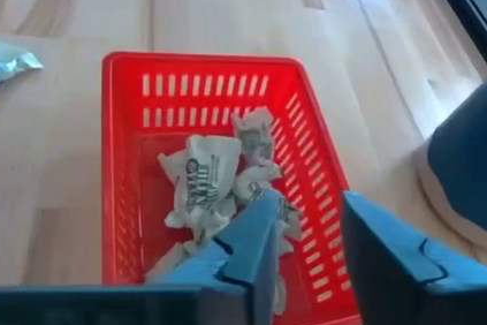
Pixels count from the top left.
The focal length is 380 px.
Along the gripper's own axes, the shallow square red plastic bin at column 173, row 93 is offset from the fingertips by 7.5 centimetres left, 0.8 centimetres up and 12.0 centimetres forward.
